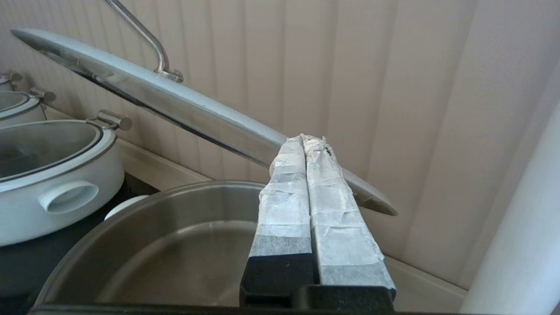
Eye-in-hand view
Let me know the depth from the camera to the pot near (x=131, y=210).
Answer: 0.373 m
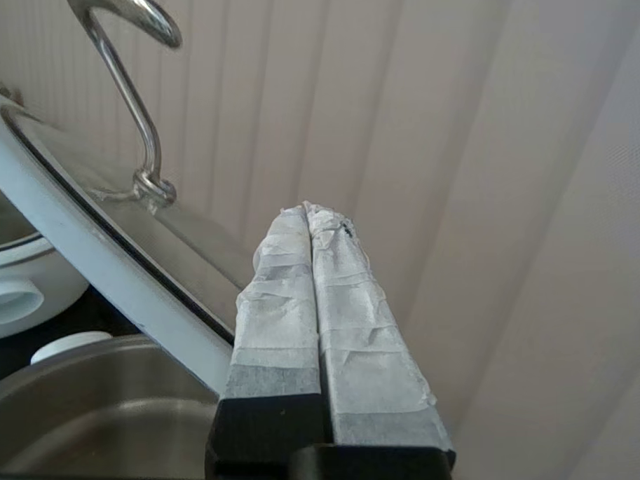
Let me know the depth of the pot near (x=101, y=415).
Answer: 0.384 m
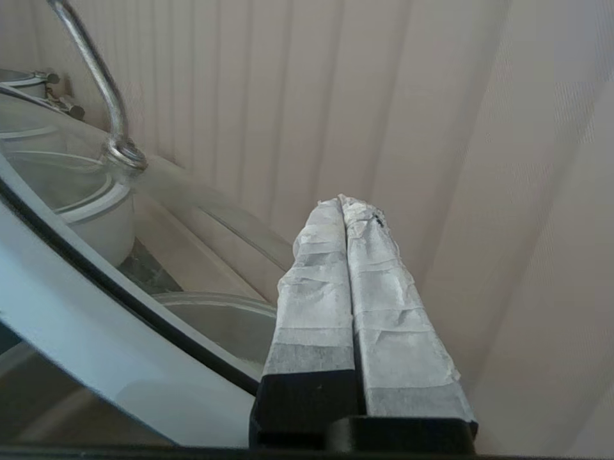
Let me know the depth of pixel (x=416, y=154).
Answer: 0.319 m
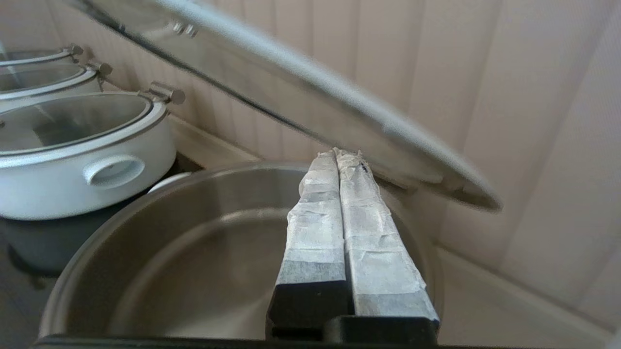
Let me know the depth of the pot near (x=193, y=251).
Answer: 0.374 m
